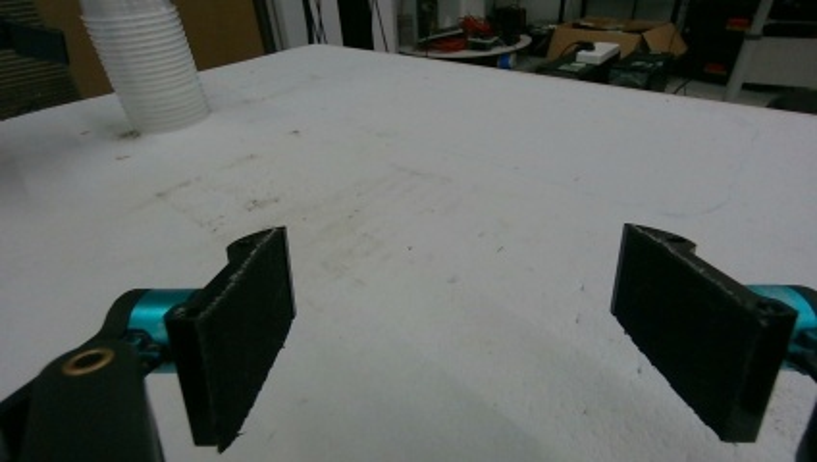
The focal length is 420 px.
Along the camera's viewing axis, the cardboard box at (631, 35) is 1.640m out.
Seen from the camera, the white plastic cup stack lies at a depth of 0.332m.
